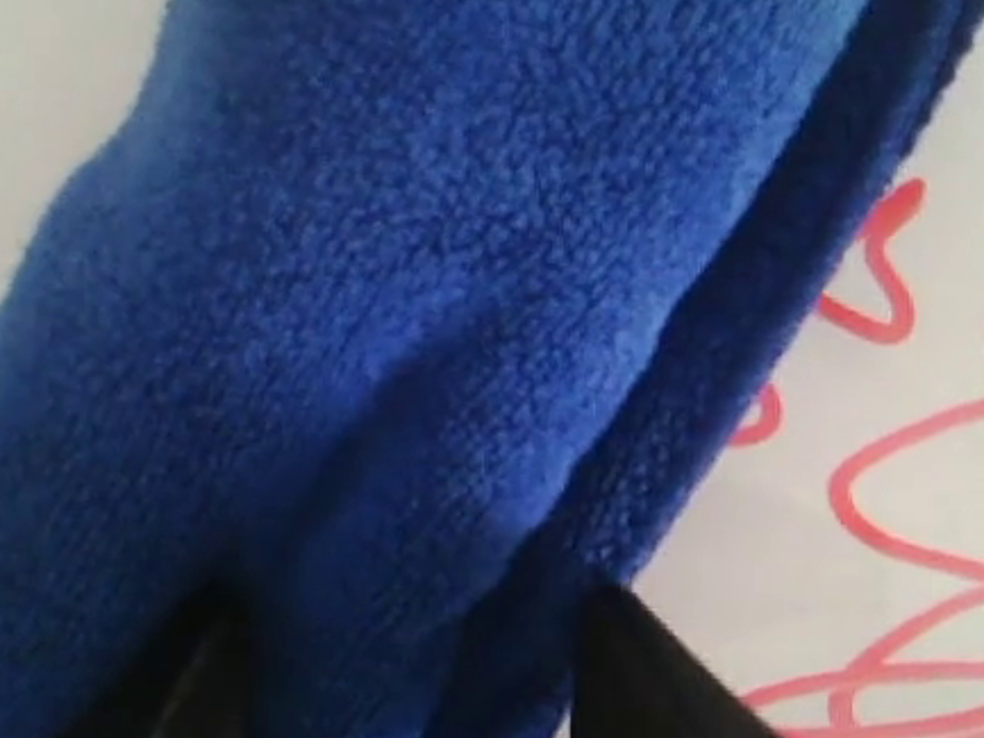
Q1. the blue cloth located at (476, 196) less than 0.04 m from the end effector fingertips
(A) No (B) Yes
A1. (A)

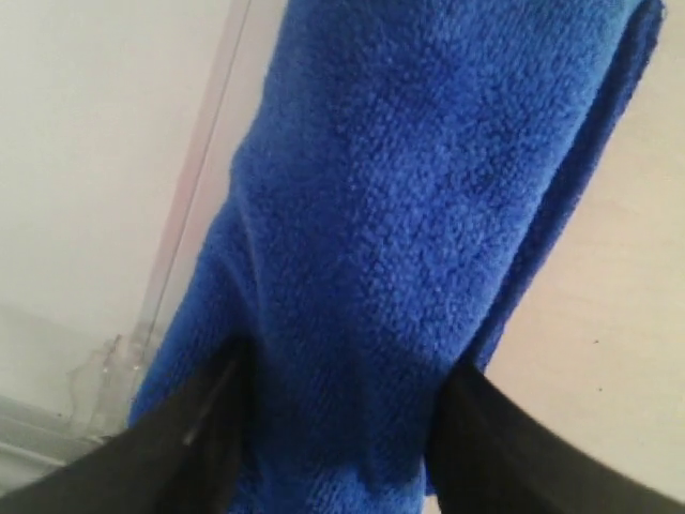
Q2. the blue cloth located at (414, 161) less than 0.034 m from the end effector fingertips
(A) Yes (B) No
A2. (B)

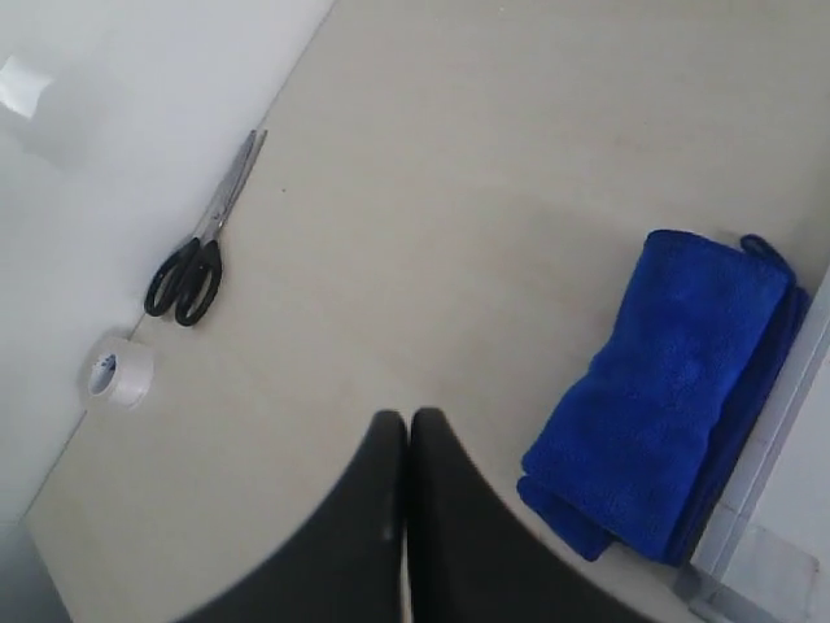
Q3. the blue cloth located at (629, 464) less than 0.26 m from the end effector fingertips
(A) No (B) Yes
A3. (B)

